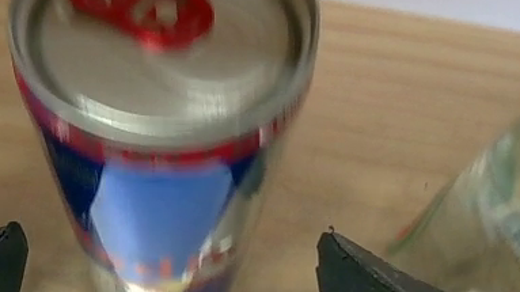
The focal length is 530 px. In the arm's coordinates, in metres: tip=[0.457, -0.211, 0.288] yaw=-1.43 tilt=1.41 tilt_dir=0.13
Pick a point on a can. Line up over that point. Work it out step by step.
Can: at (163, 25)
Going straight down, the gripper lands at: (169, 241)
Offset right in the image ≈ -0.005 m
Offset up in the image ≈ 0.006 m
Image right, in the arm's axes = (cos(yaw), sin(yaw)) = (cos(-1.43), sin(-1.43)) = (0.140, -0.990)
Image up, in the arm's axes = (-sin(yaw), cos(yaw)) = (0.990, 0.140)
Move = offset right × image right + offset up × image up = -0.005 × (0.140, -0.990) + 0.006 × (0.990, 0.140) = (0.005, 0.006) m
New position = tip + move = (0.457, -0.211) + (0.005, 0.006) = (0.462, -0.205) m
Distance to move = √(0.005² + 0.006²) = 0.008 m
Lined up to begin with (within 0.02 m)? 0.008 < 0.02, so yes
